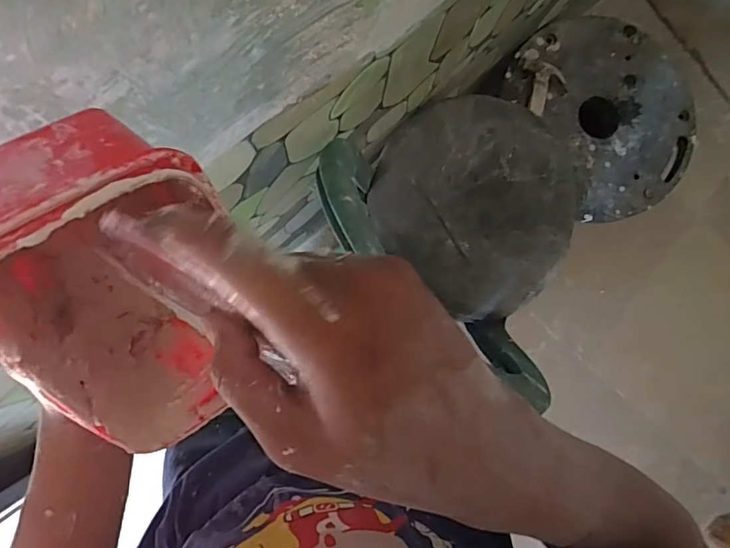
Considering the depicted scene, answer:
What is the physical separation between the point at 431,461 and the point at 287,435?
52mm

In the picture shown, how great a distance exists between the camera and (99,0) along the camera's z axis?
0.220m

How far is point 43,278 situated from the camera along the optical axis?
0.268m

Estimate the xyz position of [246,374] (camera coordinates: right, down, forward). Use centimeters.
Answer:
(-4.5, 3.8, 19.0)

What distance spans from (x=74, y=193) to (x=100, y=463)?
21.5 cm

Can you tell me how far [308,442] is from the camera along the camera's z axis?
6.92 inches

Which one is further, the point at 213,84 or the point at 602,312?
the point at 602,312

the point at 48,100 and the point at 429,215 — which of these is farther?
the point at 429,215

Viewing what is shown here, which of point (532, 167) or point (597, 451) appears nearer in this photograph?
point (597, 451)

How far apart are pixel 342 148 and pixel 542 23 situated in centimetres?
76.7

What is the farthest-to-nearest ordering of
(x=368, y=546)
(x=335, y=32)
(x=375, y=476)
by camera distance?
1. (x=335, y=32)
2. (x=368, y=546)
3. (x=375, y=476)

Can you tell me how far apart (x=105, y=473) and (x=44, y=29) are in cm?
25.7

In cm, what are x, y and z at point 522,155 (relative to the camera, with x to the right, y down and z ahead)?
(27.9, -21.0, 88.0)

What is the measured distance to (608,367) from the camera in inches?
60.28

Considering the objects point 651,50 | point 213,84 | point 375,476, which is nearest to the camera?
point 375,476

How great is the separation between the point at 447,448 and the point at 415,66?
615 millimetres

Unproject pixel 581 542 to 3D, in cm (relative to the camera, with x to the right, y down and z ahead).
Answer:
(10.5, 13.1, 24.3)

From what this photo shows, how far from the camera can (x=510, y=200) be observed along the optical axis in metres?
0.881

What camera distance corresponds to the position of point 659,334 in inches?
59.67

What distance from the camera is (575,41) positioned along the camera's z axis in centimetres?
113.4

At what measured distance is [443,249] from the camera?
2.934 ft

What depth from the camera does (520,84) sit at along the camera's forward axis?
1137 millimetres

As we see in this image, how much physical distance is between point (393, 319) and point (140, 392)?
0.627 ft
